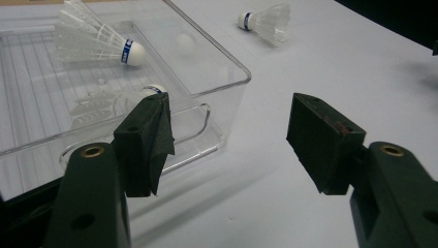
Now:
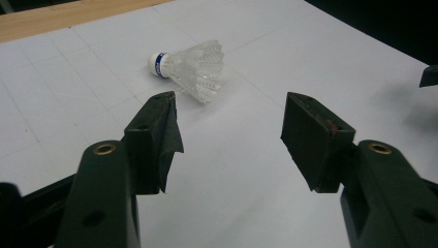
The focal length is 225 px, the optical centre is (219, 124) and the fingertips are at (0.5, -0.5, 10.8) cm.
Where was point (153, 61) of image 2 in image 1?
[243, 17]
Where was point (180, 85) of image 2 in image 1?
[260, 34]
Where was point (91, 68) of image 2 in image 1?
[200, 18]
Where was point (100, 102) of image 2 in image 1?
[208, 34]
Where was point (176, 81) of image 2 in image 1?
[258, 29]
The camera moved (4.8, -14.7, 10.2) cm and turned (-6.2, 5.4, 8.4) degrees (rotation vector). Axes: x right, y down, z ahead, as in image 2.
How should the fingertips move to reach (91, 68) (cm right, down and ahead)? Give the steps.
Same point in image 1: (200, 18)
Lens distortion: small
Without the rotation = (200, 18) rotated by (6.2, -5.4, -8.4) degrees = (158, -10)
Shift in y = -10 - 68 = -78 px
Pixels from centre = -10 - 124 = -134 px
Depth = (focal length * move down - pixels from centre * move ahead) / shift = (225 * (-14.7) - (-134) * 10.2) / (-78) = (-3307.5 - (-1366.8)) / (-78) = -1940.7 / (-78) = 24.9 cm
Right of the camera = (x - centre x) * depth / focal length = (91 - 219) * 24.9 / 225 = -14.2 cm
Down from the camera = (y - centre y) * depth / focal length = (68 - 124) * 24.9 / 225 = -6.2 cm
From the fingertips = (right, down, depth) - fingertips = (-14.2, -6.2, 24.9) - (0.5, -0.5, 10.8) = (-14.7, -5.7, 14.1) cm
Would the fingertips close on that exact spot? no
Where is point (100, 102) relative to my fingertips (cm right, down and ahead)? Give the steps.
Same point in image 1: (208, 34)
Lens distortion: small
Without the rotation = (208, 34) rotated by (6.2, -5.4, -8.4) degrees = (170, 8)
Shift in y = 8 - 102 = -94 px
Pixels from centre = 8 - 124 = -116 px
Depth = (focal length * move down - pixels from centre * move ahead) / shift = (225 * (-14.7) - (-116) * 10.2) / (-94) = (-3307.5 - (-1183.2)) / (-94) = -2124.3 / (-94) = 22.6 cm
Right of the camera = (x - centre x) * depth / focal length = (100 - 219) * 22.6 / 225 = -12.0 cm
Down from the camera = (y - centre y) * depth / focal length = (102 - 124) * 22.6 / 225 = -2.2 cm
From the fingertips = (right, down, depth) - fingertips = (-12.0, -2.2, 22.6) - (0.5, -0.5, 10.8) = (-12.5, -1.7, 11.8) cm
Would the fingertips close on that exact spot? no
